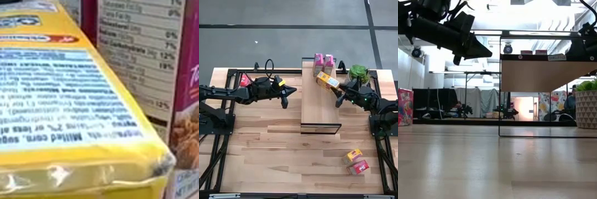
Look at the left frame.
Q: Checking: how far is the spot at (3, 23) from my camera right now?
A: 13.3 centimetres.
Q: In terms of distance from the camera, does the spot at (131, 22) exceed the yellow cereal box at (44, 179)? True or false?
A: True.
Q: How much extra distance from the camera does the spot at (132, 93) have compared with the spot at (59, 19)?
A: 3.4 centimetres.
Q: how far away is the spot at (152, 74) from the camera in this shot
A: 16.0 centimetres.
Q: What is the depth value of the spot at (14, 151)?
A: 6.8 centimetres.
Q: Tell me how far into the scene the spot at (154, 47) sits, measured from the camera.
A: 15.7 centimetres.
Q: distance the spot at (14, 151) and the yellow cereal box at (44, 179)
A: 0.7 centimetres.
